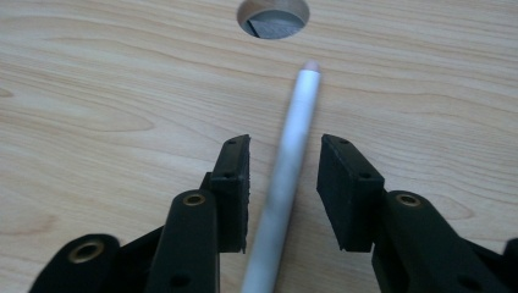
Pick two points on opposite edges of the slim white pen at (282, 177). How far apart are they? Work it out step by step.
Real size ≈ 1.2 cm
Endpoints: (272, 175), (297, 181)
Size in pixels = sqrt((297 - 272)^2 + (181 - 175)^2) = 26 px
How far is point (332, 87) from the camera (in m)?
0.153
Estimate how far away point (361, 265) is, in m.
0.113
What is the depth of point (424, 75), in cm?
15.4
